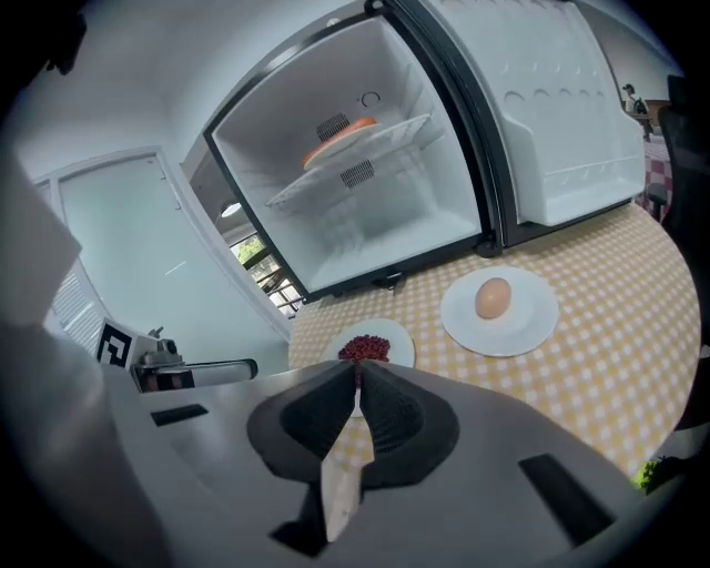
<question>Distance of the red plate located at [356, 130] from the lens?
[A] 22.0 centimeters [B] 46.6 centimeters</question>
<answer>[A]</answer>
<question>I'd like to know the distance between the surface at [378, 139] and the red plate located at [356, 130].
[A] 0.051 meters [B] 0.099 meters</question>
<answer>[A]</answer>
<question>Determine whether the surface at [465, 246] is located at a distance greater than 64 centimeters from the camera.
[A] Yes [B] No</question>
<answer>[B]</answer>
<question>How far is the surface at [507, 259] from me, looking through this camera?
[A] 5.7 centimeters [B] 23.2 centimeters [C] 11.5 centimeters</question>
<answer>[B]</answer>
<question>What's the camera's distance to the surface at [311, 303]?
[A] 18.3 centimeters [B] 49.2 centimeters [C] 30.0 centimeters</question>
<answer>[B]</answer>
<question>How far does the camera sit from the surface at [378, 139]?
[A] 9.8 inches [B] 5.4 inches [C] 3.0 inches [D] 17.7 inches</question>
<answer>[A]</answer>
